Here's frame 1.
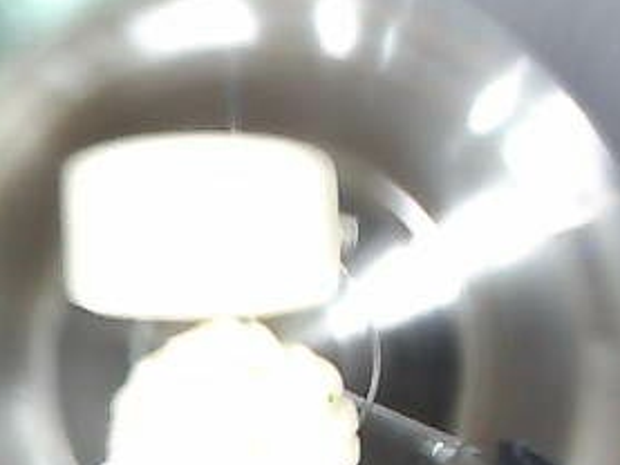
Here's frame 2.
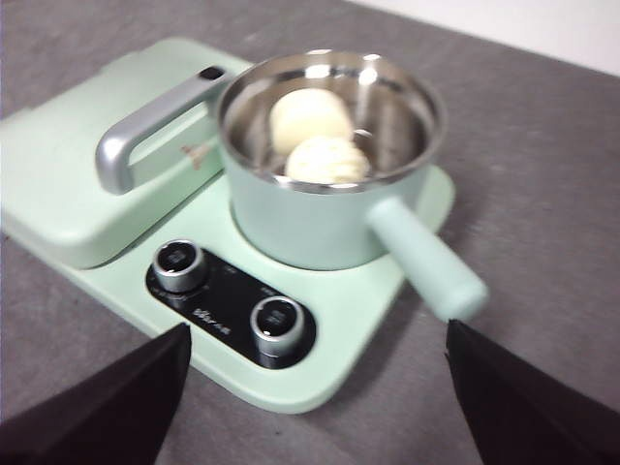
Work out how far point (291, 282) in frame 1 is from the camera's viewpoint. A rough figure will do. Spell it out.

twenty-two centimetres

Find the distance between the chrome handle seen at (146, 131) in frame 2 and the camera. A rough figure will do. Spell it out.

thirty-one centimetres

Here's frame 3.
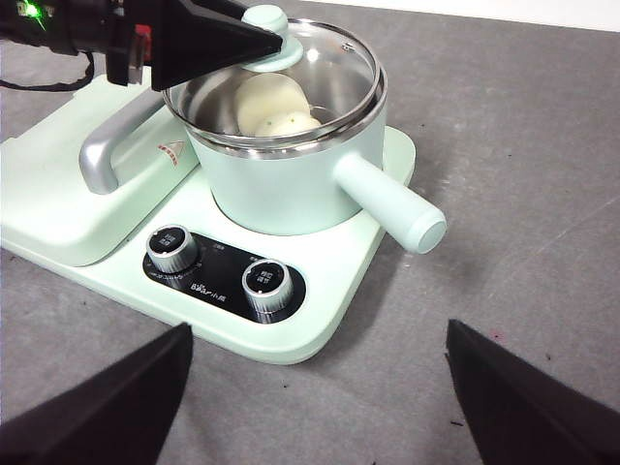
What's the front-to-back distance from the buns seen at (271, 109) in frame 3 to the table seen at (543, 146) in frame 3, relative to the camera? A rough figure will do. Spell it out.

twelve centimetres

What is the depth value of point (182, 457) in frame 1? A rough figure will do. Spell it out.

twenty-two centimetres

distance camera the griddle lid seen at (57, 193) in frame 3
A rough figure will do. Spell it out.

thirty-five centimetres

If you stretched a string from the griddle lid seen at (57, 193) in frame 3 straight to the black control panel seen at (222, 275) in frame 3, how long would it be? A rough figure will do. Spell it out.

fifteen centimetres

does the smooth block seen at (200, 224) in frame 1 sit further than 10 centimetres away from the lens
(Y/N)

Y

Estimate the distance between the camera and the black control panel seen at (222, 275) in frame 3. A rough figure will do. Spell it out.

thirty-two centimetres

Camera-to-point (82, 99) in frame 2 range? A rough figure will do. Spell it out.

forty centimetres

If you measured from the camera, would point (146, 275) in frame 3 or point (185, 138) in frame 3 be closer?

point (146, 275) in frame 3

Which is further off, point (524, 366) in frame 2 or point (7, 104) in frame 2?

point (7, 104) in frame 2

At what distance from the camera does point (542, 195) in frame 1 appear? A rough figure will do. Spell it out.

twenty-one centimetres

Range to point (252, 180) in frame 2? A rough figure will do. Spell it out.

twenty-seven centimetres

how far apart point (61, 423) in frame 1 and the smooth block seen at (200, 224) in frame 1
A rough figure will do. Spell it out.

six centimetres

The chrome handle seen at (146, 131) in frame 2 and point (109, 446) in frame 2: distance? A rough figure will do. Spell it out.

twenty-seven centimetres

